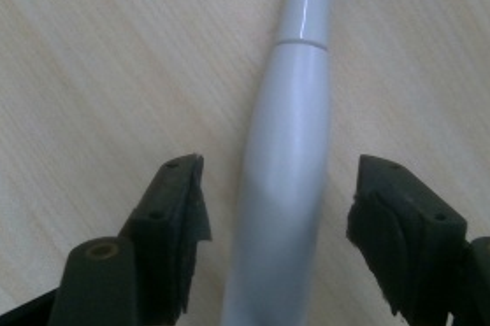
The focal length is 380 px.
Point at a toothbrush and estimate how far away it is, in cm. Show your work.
Location: (283, 172)
Endpoints: (245, 153), (326, 164)
Size in the image = √((326 − 245)² + (164 − 153)²) = 82 px
True size ≈ 2.3 cm
Distance = focal length × true size ÷ size in the image = 380 × 2.3 ÷ 82 = 10.7 cm
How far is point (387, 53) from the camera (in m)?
0.127
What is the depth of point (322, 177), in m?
0.111
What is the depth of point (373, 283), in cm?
12.9
